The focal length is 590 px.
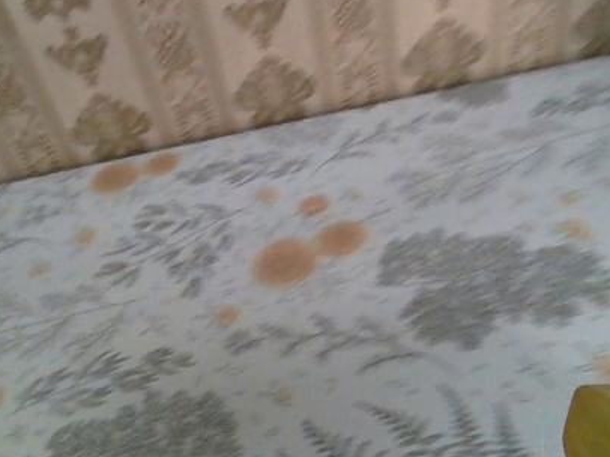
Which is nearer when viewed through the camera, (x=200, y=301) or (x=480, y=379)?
(x=480, y=379)

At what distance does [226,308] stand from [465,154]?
209 millimetres

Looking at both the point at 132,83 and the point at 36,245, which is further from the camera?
the point at 132,83

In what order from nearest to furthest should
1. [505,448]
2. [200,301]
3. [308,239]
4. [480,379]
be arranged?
[505,448]
[480,379]
[200,301]
[308,239]

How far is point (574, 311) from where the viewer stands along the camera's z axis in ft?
1.081

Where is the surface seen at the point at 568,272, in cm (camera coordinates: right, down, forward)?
(15.1, 2.5, 34.9)

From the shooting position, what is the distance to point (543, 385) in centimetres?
30.2

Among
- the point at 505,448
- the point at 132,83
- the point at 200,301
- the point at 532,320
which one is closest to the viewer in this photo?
the point at 505,448

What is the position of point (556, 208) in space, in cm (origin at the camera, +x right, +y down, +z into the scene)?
(16.0, -1.3, 38.5)

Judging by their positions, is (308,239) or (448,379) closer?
(448,379)

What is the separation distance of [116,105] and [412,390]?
324 millimetres

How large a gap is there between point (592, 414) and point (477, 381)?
0.747 feet

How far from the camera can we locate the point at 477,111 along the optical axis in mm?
469

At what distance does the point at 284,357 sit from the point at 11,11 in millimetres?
316

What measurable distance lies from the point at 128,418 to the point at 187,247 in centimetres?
12.8

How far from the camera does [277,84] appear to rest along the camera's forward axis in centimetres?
48.1

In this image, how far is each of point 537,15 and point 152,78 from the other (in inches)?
12.30

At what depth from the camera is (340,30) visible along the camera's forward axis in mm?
457

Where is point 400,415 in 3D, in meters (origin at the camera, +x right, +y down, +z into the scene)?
(0.047, 0.094, 0.300)

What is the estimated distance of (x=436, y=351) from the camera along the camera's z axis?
32.4 centimetres

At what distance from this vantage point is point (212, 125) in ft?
1.633

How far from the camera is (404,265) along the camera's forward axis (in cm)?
36.8

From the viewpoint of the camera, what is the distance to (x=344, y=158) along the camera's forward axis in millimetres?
451
